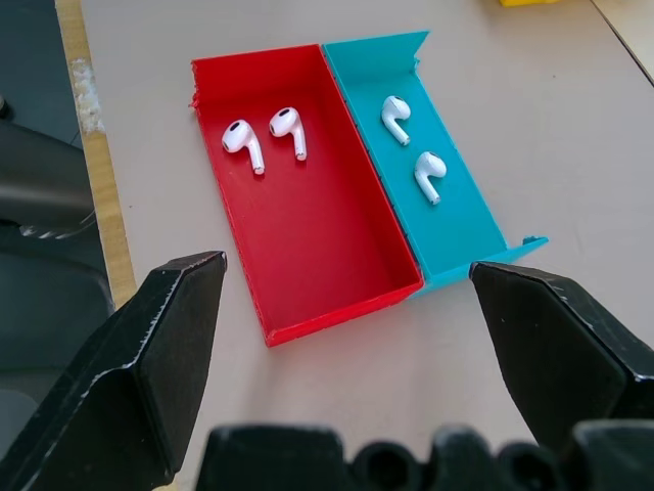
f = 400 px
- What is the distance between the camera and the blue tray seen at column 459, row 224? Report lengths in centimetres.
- It's roughly 24.9 centimetres from the lens.
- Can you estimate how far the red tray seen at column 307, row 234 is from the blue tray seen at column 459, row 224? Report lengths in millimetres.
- Close to 97 millimetres.
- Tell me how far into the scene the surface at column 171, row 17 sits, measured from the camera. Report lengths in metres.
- The camera is 0.269 metres from the surface at column 171, row 17.
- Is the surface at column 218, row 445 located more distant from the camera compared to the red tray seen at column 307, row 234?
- no
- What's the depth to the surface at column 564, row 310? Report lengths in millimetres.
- It's 68 millimetres away.
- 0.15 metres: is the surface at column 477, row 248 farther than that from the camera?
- yes
